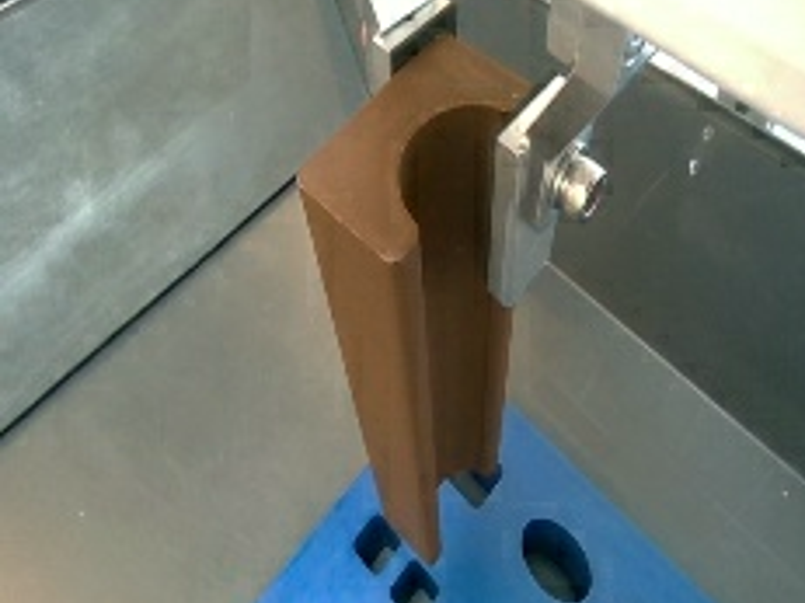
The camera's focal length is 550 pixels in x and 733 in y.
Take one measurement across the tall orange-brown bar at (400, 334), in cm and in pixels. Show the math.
Physical span: about 13.3 cm
Opposite edges: (389, 518), (417, 59)
Span in pixels = sqrt((417 - 389)^2 + (518 - 59)^2) = 460 px
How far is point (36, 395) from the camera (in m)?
0.443
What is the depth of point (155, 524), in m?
0.397
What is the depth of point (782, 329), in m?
0.358
